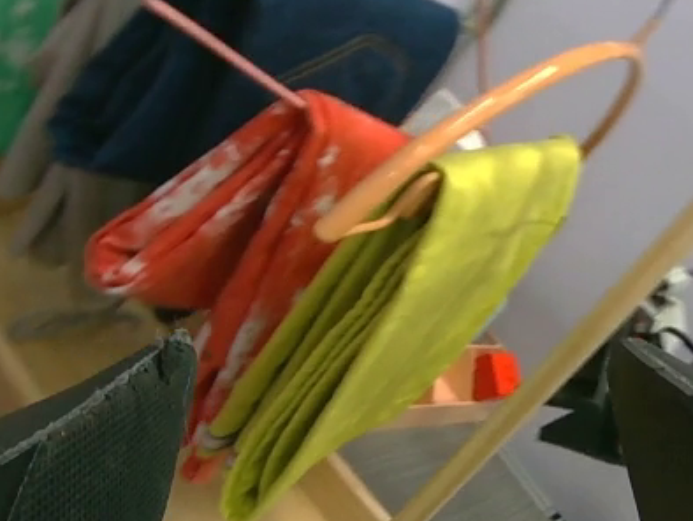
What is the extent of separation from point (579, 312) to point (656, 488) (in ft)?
3.004

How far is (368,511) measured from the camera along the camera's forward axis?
635mm

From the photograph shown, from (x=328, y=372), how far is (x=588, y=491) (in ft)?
2.486

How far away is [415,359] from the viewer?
0.400 meters

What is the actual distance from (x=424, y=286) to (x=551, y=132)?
30.72 inches

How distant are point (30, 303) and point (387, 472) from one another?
405 millimetres

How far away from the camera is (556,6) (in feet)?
3.411

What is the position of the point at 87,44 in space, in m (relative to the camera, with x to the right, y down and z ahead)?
(-0.168, -0.141, 0.471)

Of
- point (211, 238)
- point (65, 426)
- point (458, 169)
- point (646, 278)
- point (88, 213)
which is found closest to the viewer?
point (65, 426)

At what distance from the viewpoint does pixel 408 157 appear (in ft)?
0.893

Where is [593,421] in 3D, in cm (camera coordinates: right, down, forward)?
(22.1, 14.4, 59.5)

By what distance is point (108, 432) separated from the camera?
111 millimetres

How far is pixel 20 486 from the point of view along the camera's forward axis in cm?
8.6

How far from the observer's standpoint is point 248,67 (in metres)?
0.344

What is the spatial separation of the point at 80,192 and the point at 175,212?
142 millimetres

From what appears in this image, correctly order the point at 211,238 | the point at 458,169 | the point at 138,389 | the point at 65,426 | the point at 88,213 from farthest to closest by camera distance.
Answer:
the point at 88,213, the point at 211,238, the point at 458,169, the point at 138,389, the point at 65,426

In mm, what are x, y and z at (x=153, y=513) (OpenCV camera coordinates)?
(-35, 46, 130)

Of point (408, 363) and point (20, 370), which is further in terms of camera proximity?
point (20, 370)

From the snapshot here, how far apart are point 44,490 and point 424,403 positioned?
80.2cm

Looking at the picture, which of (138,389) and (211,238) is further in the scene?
(211,238)

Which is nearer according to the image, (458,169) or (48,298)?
(458,169)

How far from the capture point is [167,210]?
1.343 feet

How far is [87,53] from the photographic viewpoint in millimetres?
477
